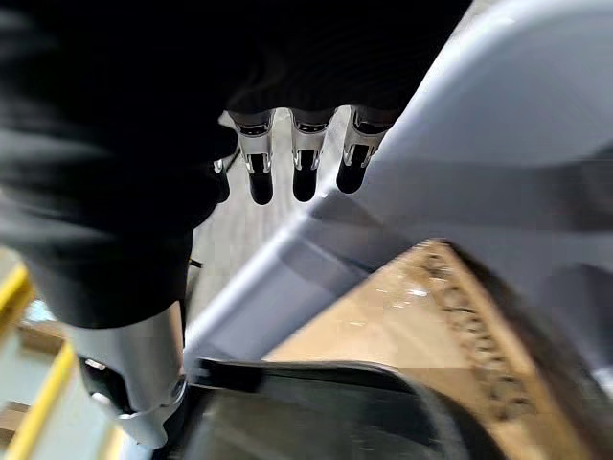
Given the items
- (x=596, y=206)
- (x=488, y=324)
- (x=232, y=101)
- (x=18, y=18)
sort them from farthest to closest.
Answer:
1. (x=596, y=206)
2. (x=488, y=324)
3. (x=232, y=101)
4. (x=18, y=18)

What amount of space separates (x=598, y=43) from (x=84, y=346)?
213 millimetres

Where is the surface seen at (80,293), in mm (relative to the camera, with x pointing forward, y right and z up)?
(57, -40, -9)

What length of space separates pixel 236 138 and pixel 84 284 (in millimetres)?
42

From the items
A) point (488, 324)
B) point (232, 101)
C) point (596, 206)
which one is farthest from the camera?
point (596, 206)

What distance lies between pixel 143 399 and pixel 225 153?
64 millimetres

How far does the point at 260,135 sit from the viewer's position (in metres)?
0.139

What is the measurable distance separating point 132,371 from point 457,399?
8.6 centimetres

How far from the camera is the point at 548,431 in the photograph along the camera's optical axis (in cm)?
10.0

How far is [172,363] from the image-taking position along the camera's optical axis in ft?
0.253

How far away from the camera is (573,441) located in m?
0.098

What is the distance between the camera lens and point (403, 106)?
0.301ft

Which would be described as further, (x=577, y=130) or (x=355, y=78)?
(x=577, y=130)

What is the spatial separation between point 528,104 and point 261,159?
0.134 m

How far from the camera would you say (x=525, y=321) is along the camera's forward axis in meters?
0.135

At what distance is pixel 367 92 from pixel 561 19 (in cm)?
11.9

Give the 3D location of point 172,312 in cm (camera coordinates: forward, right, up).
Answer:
(7.0, -2.8, -1.6)

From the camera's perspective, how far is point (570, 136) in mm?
151

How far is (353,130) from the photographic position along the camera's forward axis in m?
0.133

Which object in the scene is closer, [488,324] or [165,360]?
[165,360]

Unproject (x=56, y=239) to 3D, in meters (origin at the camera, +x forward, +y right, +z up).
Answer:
(0.051, -0.040, 0.001)

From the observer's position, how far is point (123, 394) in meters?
0.073

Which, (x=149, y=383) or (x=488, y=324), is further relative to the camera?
(x=488, y=324)
